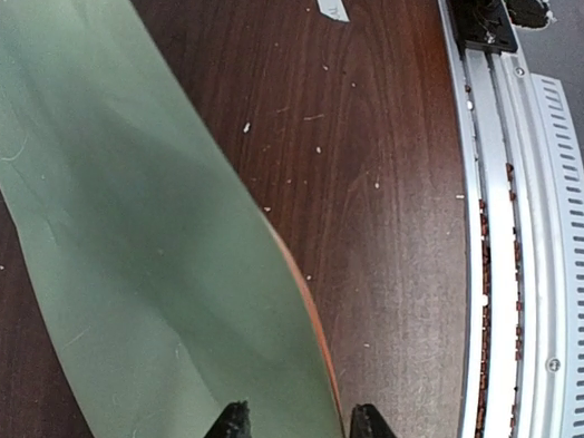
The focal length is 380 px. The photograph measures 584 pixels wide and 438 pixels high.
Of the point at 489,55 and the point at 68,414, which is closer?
the point at 68,414

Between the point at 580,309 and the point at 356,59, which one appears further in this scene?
the point at 356,59

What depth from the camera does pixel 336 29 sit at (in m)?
0.343

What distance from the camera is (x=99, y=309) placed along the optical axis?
27.8cm

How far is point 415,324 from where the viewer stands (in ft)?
0.817

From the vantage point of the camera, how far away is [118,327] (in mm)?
273

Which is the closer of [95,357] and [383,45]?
[95,357]

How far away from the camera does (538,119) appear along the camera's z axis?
0.293 m

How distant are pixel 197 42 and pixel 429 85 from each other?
0.768 feet

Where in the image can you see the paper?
(130, 205)

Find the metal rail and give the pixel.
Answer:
(509, 229)

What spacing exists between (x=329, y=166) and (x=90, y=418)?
0.923 feet

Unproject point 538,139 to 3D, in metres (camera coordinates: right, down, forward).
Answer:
(0.225, -0.074, 0.287)

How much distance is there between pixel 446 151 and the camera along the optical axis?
29.1 centimetres

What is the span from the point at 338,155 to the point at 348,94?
6.3 cm

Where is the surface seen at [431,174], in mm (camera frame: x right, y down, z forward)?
(112, -36, 285)

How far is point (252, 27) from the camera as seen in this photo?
35.2 centimetres

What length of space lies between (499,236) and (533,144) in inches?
3.94

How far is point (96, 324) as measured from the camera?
0.898 feet
